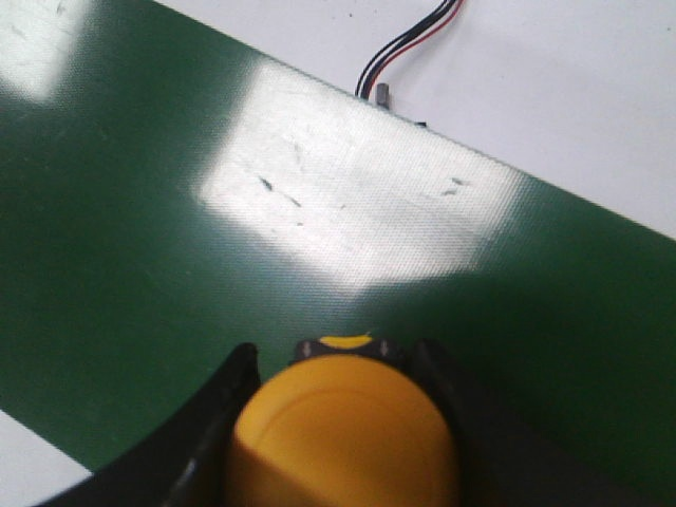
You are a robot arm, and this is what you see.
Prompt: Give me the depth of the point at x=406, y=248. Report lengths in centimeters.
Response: about 16.1 cm

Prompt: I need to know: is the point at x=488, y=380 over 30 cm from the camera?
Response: no

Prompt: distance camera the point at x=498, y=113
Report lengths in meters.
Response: about 0.232 m

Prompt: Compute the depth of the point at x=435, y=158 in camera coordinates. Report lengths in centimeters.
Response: about 16.3 cm

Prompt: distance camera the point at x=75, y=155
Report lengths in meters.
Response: about 0.185 m

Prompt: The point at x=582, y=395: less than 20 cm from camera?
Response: yes

